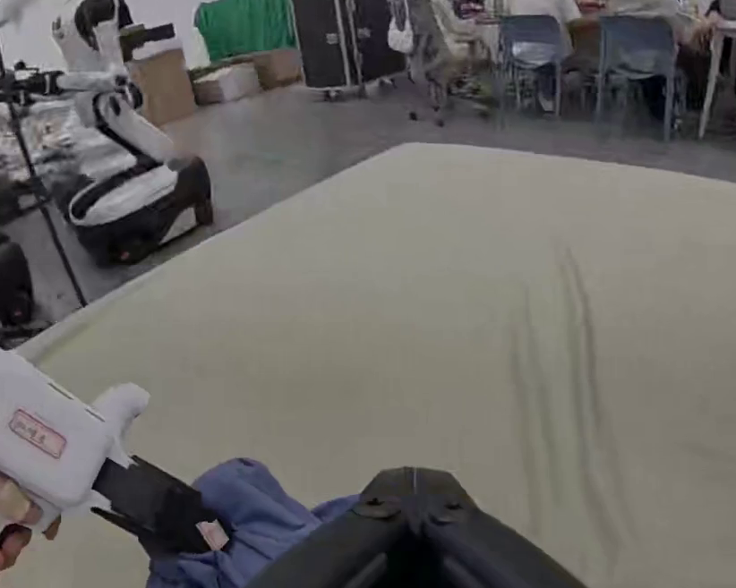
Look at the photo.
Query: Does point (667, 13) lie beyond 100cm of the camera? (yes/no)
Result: Yes.
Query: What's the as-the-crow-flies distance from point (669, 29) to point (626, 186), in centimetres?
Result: About 204cm.
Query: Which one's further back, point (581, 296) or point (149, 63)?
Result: Point (149, 63).
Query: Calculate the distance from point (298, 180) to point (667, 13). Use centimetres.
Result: About 239cm.
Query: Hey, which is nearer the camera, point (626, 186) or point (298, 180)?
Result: Point (626, 186).
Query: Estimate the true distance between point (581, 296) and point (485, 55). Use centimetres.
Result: About 349cm.
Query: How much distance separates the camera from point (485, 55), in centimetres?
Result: About 357cm.
